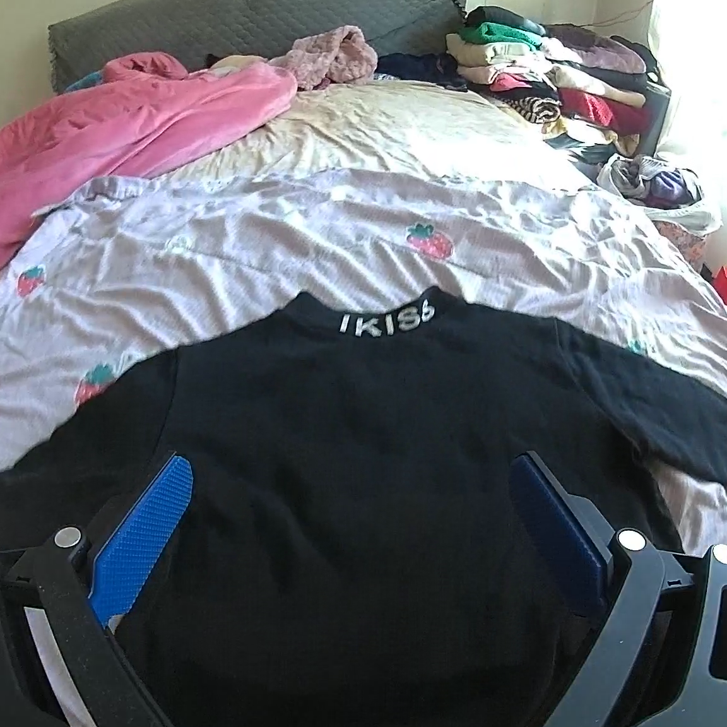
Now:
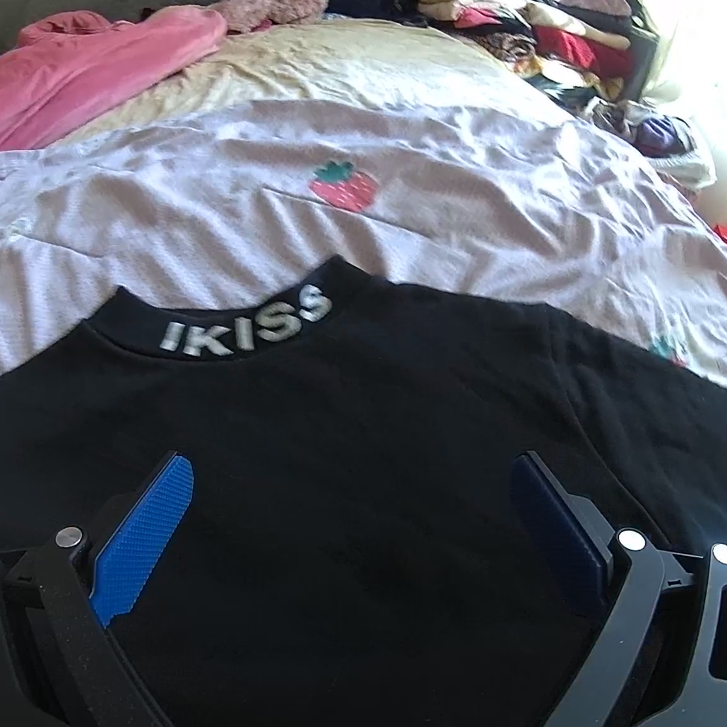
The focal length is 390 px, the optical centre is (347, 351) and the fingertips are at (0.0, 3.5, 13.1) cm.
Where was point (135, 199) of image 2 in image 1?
[288, 236]
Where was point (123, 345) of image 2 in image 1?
[312, 325]
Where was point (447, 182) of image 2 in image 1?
[495, 242]
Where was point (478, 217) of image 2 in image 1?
[515, 265]
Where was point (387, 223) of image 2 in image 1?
[459, 268]
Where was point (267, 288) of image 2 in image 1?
[392, 302]
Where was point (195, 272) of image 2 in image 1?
[342, 289]
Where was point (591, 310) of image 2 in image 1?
[586, 323]
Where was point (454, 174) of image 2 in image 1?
[499, 236]
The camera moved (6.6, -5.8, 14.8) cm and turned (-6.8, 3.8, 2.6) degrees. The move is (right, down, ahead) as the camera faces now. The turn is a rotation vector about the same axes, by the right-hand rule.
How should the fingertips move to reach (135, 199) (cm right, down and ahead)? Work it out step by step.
In image 1: (288, 236)
Lens distortion: too large to triangulate
Depth by eye ≈ 26.3 cm
Right of the camera ≈ -17.0 cm
Down from the camera ≈ -12.2 cm
Offset = (right, down, depth) - fingertips = (-17.0, -12.2, 26.3) - (0.0, 3.5, 13.1) = (-17.0, -15.7, 13.2) cm
Between the fingers? no
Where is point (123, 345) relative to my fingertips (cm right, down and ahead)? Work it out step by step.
In image 1: (312, 325)
Lens distortion: too large to triangulate
Depth by eye ≈ 18.5 cm
Right of the camera ≈ -12.1 cm
Down from the camera ≈ -0.3 cm
Offset = (right, down, depth) - fingertips = (-12.1, -0.3, 18.5) - (0.0, 3.5, 13.1) = (-12.1, -3.8, 5.4) cm
Between the fingers? no
